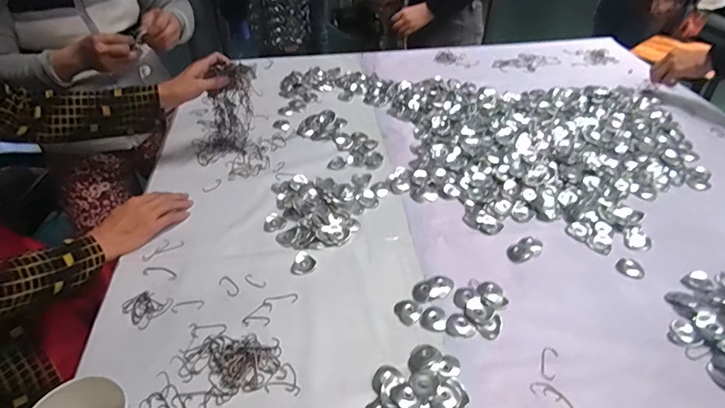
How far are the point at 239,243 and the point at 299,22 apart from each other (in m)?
1.713

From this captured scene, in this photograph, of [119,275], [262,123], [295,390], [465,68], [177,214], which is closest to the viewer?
[295,390]

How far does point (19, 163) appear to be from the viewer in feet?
4.692

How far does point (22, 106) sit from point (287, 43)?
1622 millimetres

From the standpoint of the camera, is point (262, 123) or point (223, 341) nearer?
point (223, 341)

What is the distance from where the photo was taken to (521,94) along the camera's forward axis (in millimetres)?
989

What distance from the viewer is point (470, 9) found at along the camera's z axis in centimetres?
139.1

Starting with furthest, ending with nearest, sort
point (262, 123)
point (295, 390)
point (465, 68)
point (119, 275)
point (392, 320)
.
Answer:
point (465, 68) > point (262, 123) > point (119, 275) > point (392, 320) > point (295, 390)

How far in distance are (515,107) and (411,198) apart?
35.8cm

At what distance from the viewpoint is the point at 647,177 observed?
2.592 feet

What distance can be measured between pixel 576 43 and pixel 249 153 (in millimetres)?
1011

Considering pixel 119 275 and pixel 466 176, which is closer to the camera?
pixel 119 275

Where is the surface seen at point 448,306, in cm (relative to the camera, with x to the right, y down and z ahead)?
(11.6, 13.7, 58.6)

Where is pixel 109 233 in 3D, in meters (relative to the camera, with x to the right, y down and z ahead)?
(-0.380, 0.044, 0.659)

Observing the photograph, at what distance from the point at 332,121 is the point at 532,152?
16.31 inches

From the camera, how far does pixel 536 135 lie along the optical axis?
834 mm

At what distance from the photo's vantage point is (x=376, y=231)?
2.289 feet

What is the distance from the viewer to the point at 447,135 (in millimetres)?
892

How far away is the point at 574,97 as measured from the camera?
994 mm

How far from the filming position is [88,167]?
1051mm

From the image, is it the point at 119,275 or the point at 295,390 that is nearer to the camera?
the point at 295,390

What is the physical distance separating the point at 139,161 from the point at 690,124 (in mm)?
1283

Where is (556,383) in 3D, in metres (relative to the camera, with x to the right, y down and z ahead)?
(0.225, 0.207, 0.507)
